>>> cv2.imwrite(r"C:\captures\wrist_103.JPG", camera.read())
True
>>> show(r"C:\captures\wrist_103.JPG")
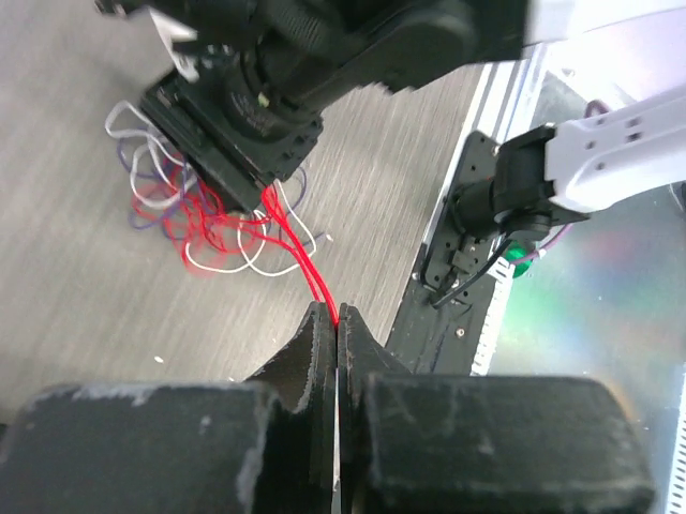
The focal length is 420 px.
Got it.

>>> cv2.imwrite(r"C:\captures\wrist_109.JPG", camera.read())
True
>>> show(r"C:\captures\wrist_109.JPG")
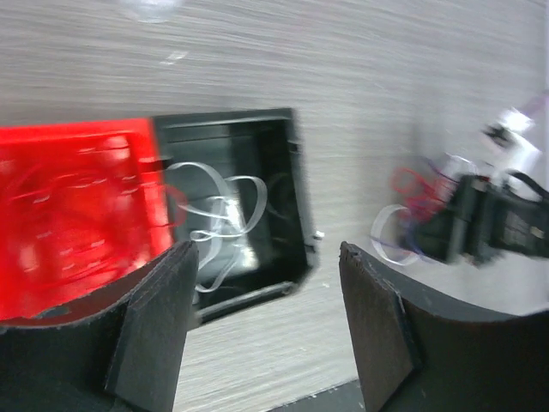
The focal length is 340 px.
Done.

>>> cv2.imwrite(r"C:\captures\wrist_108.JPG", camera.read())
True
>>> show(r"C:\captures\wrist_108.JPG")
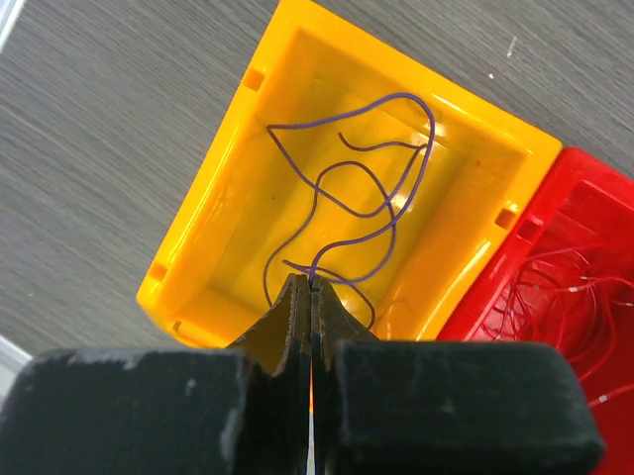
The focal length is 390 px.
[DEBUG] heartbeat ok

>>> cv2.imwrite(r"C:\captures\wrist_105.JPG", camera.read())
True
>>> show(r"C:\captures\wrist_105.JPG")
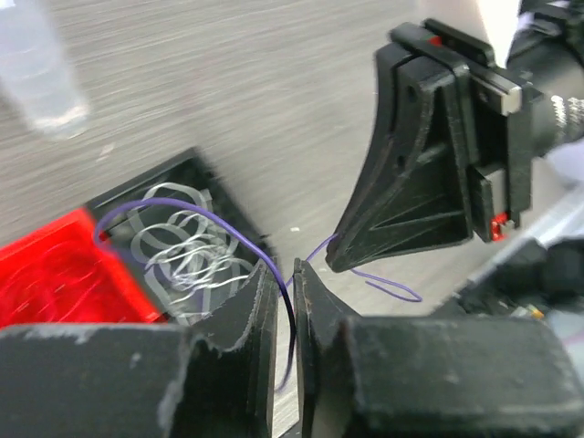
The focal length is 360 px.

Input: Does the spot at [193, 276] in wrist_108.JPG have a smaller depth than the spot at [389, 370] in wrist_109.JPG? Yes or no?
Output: no
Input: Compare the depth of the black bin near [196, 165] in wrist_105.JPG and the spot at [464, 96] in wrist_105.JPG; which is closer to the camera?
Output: spot at [464, 96] in wrist_105.JPG
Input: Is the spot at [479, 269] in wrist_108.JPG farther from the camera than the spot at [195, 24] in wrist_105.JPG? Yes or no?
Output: no
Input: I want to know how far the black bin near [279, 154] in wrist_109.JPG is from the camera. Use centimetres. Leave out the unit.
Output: 30.9
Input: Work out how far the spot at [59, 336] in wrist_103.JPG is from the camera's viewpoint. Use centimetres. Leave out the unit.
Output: 31.8
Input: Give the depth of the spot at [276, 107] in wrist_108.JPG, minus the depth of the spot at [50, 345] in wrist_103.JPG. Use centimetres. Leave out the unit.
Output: -14.1
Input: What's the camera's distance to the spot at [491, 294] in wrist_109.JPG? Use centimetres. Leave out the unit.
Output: 54.7
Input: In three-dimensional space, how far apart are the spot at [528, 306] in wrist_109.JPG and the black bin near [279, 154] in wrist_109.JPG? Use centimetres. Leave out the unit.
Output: 58.4
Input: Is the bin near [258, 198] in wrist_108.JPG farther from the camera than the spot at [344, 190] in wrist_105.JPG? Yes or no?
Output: no
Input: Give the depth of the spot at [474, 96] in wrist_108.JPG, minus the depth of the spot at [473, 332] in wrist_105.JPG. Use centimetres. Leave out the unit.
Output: 10.8
